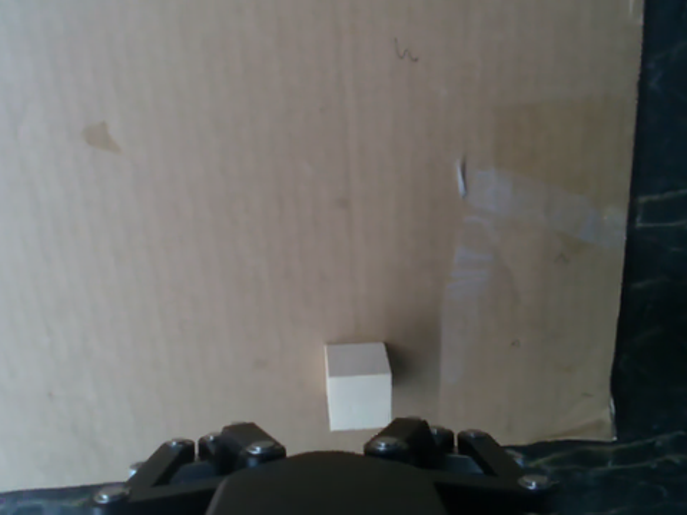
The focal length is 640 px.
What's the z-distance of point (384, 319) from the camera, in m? 0.32 m
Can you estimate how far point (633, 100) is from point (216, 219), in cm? 20 cm
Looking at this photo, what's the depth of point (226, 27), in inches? 11 in
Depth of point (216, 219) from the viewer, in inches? 12 in
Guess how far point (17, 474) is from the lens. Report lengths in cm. 35 cm
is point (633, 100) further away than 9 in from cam Yes
